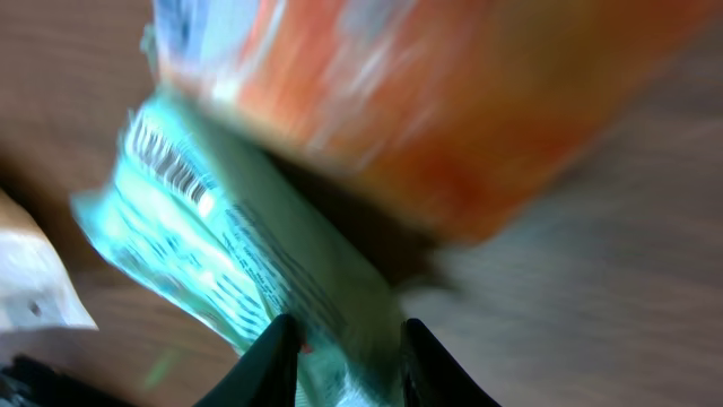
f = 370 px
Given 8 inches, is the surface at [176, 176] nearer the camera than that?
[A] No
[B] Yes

B

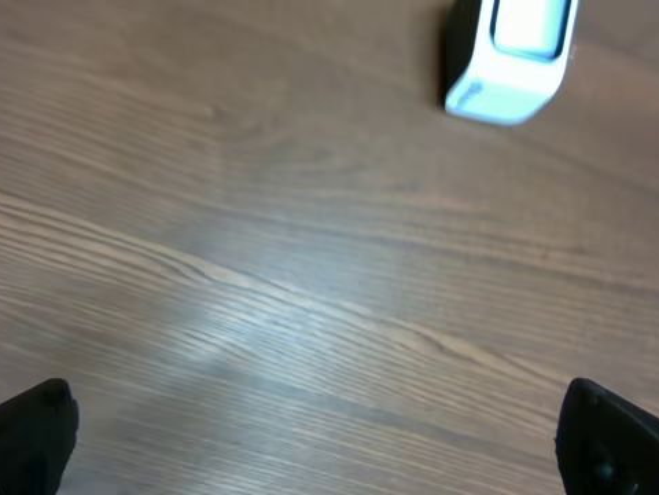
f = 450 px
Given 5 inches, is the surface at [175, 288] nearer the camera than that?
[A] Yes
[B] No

B

